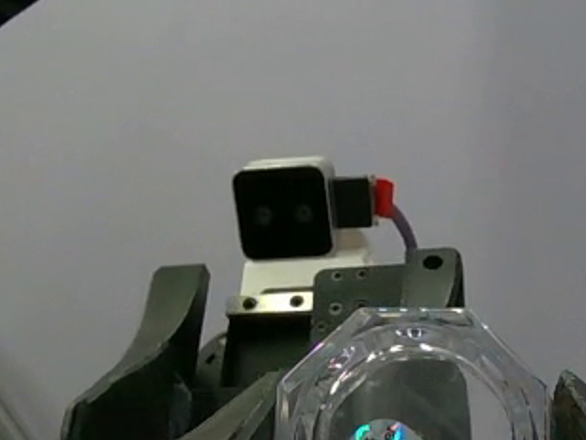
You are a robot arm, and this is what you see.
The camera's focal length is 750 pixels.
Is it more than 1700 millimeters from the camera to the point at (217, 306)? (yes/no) No.
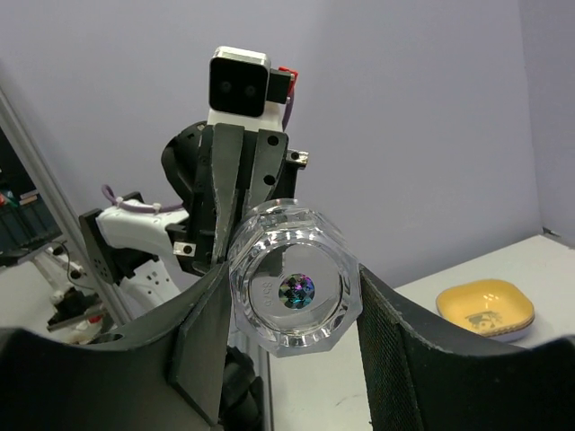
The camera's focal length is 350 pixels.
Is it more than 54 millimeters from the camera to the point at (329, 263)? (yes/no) Yes.
